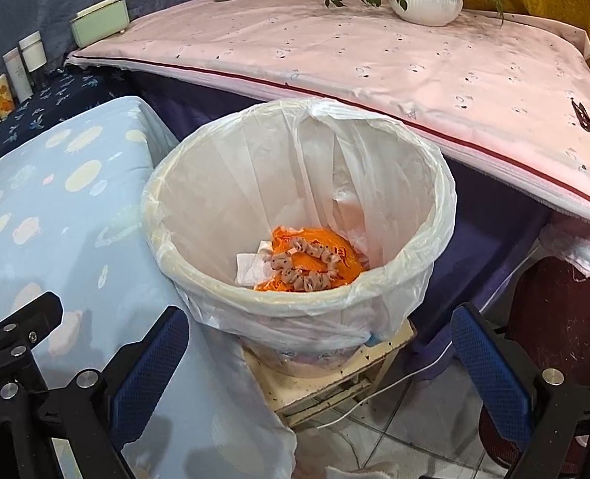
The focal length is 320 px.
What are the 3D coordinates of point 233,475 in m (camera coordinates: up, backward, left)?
(-0.130, -0.142, 0.036)

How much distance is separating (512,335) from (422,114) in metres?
0.420

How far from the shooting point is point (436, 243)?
0.191 m

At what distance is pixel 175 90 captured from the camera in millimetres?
739

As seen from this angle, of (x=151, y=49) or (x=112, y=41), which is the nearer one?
(x=151, y=49)

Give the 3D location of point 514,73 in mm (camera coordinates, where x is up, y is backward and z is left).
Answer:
(246, -358, -325)

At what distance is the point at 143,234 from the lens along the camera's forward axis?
0.823 feet

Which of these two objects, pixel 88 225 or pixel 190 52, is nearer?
pixel 88 225

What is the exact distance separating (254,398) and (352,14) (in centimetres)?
70.8

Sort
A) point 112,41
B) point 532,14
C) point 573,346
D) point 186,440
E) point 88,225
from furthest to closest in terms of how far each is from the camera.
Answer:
1. point 112,41
2. point 532,14
3. point 573,346
4. point 88,225
5. point 186,440

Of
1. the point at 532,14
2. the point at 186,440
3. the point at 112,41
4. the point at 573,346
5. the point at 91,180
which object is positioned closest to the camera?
the point at 186,440

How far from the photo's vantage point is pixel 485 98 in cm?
29.6

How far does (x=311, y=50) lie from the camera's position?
0.402m

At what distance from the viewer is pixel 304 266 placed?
14.42 inches

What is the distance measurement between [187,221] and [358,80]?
0.234 meters

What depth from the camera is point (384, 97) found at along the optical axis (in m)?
0.295

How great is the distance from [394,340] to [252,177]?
0.946ft

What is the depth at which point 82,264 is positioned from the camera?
0.237 metres

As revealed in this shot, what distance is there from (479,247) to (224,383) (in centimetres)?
48.9

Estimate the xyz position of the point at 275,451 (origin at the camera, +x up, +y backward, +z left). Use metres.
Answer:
(-0.166, -0.216, 0.018)

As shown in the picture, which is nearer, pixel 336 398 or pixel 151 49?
pixel 151 49

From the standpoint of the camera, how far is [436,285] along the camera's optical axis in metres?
0.643

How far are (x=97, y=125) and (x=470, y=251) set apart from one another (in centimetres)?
66.3
